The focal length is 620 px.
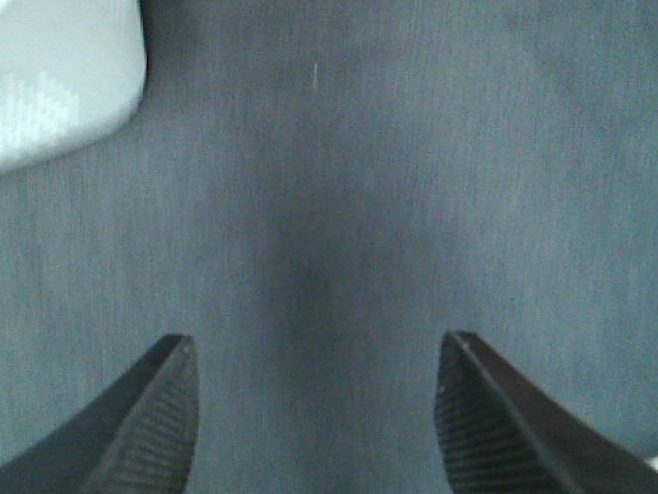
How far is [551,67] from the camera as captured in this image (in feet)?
1.292

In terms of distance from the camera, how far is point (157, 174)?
1.241 feet

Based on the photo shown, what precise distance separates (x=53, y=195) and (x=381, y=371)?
0.732 feet

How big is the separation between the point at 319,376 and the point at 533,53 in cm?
24.1

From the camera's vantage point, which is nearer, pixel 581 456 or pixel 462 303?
pixel 581 456

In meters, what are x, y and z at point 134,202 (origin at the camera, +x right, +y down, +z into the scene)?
(-0.118, -0.027, 0.377)

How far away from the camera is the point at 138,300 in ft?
1.223

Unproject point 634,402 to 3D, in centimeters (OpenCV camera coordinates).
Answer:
(18.0, 9.1, 38.1)

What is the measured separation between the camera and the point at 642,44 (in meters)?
0.397

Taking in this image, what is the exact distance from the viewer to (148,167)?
14.89 inches

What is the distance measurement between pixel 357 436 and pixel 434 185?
15.6 cm

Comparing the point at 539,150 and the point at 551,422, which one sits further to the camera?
the point at 539,150

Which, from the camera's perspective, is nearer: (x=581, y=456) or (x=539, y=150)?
(x=581, y=456)

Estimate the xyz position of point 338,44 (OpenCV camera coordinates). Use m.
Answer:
(0.006, -0.127, 0.389)

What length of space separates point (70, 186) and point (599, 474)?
0.360 metres

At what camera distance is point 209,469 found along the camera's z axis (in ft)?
1.206

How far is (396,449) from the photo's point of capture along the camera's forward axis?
37.3 centimetres

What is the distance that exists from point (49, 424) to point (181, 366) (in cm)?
30.5

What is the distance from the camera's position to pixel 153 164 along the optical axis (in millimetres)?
379

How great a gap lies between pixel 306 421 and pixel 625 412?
0.188 m

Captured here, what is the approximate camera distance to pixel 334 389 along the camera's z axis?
37.4 centimetres
